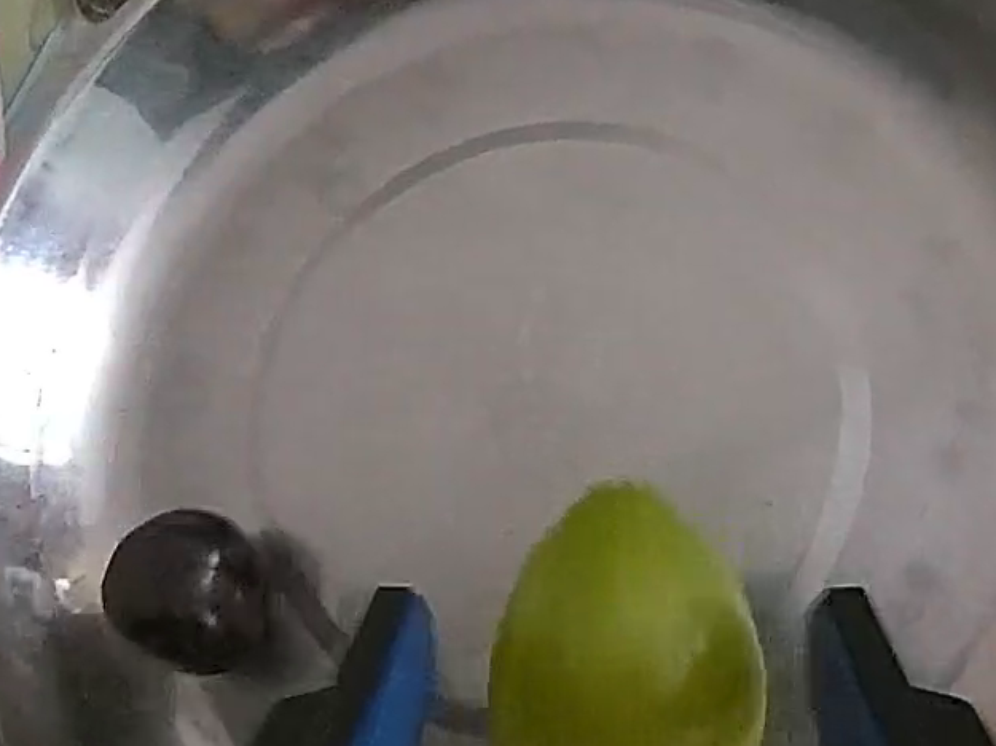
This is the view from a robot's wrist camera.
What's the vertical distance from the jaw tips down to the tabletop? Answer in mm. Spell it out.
twenty-six millimetres
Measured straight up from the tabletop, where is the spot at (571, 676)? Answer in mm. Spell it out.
thirty-six millimetres
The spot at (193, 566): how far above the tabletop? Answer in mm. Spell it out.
eighteen millimetres
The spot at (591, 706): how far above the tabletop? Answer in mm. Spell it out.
thirty-six millimetres
